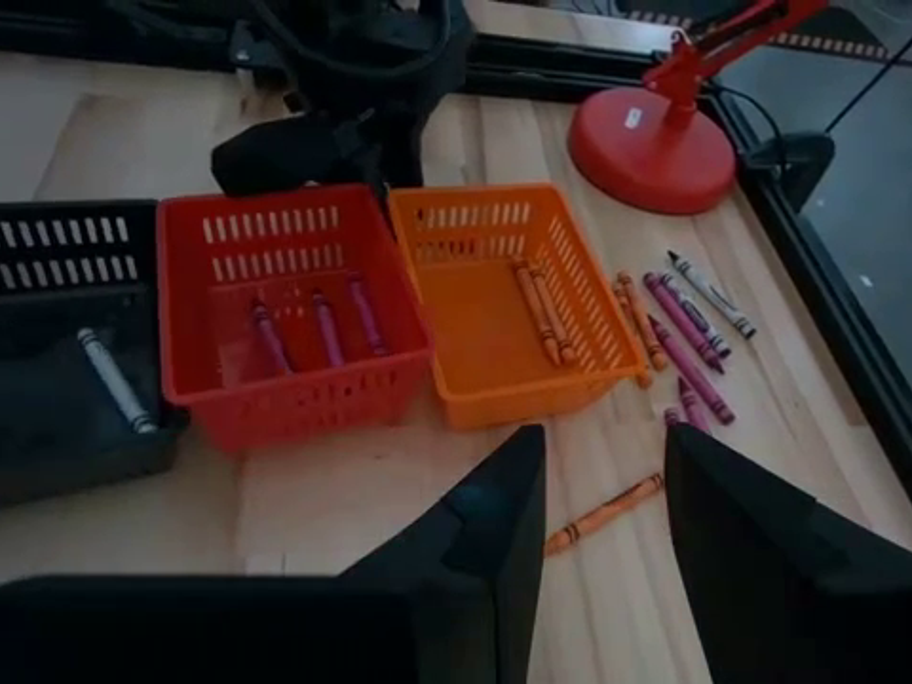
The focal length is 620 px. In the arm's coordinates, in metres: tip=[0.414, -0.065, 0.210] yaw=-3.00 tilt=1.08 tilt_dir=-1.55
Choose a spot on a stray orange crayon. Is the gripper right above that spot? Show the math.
Stray orange crayon: pixel (603, 513)
Spot straight below the gripper: below the picture
Offset right in the picture ≈ 0.065 m
Offset up in the picture ≈ 0.091 m
Picture right, in the arm's axes = (cos(yaw), sin(yaw)) = (cos(-3.00), sin(-3.00)) = (-0.990, -0.141)
Picture up, in the arm's axes = (-sin(yaw), cos(yaw)) = (0.141, -0.990)
Move = offset right × picture right + offset up × picture up = 0.065 × (-0.990, -0.141) + 0.091 × (0.141, -0.990) = (-0.052, -0.099) m
New position = tip + move = (0.414, -0.065) + (-0.052, -0.099) = (0.362, -0.164) m
Distance to move = √((-0.052)² + (-0.099)²) = 0.112 m
Lined up (within 0.02 m)? 0.112 ≥ 0.02, so no
